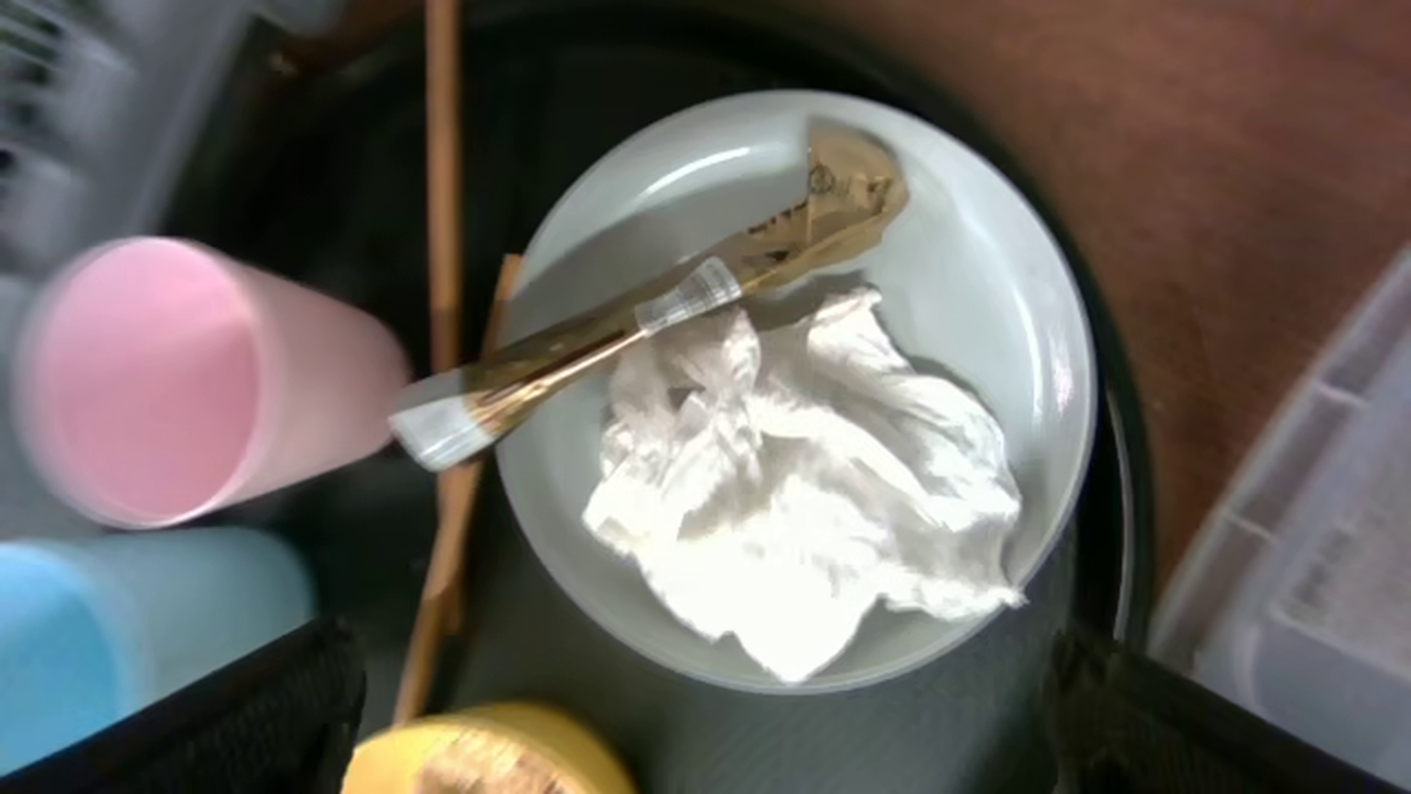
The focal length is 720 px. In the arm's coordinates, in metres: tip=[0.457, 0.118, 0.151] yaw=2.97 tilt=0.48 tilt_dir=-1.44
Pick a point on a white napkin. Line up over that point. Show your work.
White napkin: pixel (805, 497)
Spot straight below the gripper: (752, 540)
Gap right in the image: about 0.012 m
Gap up in the image: about 0.010 m
Image right, in the arm's axes = (cos(yaw), sin(yaw)) = (cos(2.97), sin(2.97)) = (-0.985, 0.171)
Image up, in the arm's axes = (-sin(yaw), cos(yaw)) = (-0.171, -0.985)
Move = gap right * image right + gap up * image up = 0.012 * (-0.985, 0.171) + 0.010 * (-0.171, -0.985) = (-0.014, -0.008) m
Goal = tip + move = (0.457, 0.118) + (-0.014, -0.008) = (0.443, 0.110) m
Length of the move = sqrt((-0.014)^2 + (-0.008)^2) = 0.016 m
Lined up already (within 0.02 m)? 0.016 < 0.02, so yes
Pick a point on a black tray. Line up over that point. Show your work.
Black tray: pixel (305, 186)
Spot straight below the gripper: (752, 540)
Gap right in the image: about -0.176 m
Gap up in the image: about 0.118 m
Image right, in the arm's axes = (cos(yaw), sin(yaw)) = (cos(2.97), sin(2.97)) = (-0.985, 0.171)
Image up, in the arm's axes = (-sin(yaw), cos(yaw)) = (-0.171, -0.985)
Move = gap right * image right + gap up * image up = -0.176 * (-0.985, 0.171) + 0.118 * (-0.171, -0.985) = (0.153, -0.146) m
Goal = tip + move = (0.457, 0.118) + (0.153, -0.146) = (0.610, -0.028) m
Length of the move = sqrt(0.153^2 + (-0.146)^2) = 0.211 m
Lined up already (within 0.02 m)? 0.211 >= 0.02, so no
